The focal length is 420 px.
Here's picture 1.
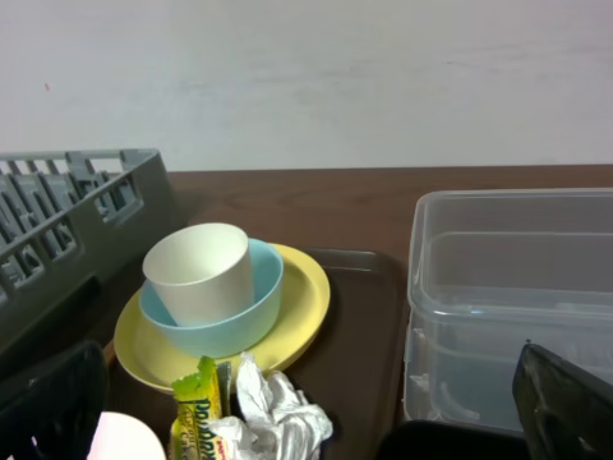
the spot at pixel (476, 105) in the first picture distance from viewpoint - 52.4 cm
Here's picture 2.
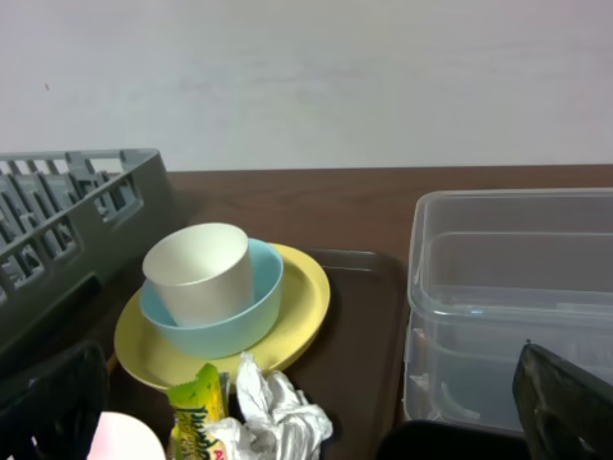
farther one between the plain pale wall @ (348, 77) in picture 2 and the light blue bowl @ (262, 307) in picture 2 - the plain pale wall
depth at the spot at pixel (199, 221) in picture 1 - 54.1 cm
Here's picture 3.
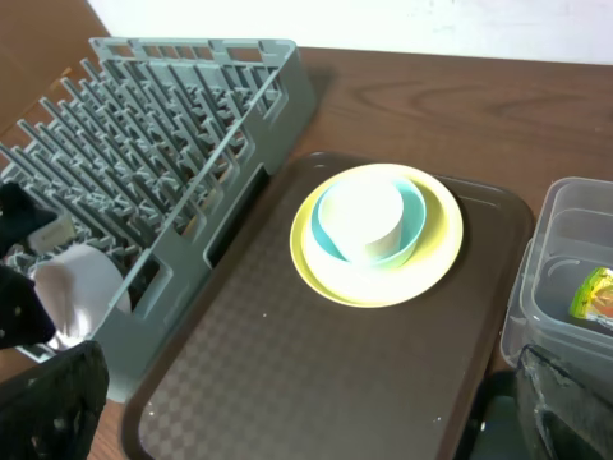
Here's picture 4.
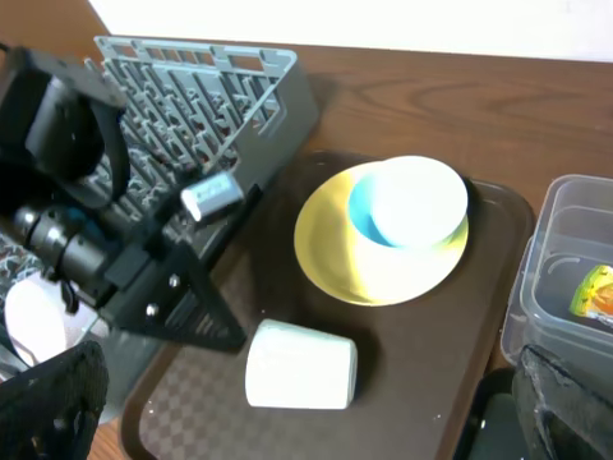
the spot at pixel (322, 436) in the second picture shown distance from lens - 24.4 cm
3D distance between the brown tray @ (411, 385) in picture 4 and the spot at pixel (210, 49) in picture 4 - 52.8 cm
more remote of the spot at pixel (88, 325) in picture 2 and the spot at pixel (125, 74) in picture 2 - the spot at pixel (125, 74) in picture 2
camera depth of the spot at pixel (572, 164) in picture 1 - 52.9 cm
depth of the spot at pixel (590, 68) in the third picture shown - 51.8 cm
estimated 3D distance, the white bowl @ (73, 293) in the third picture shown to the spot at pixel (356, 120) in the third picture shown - 41.0 cm
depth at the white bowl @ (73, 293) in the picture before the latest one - 40.3 cm
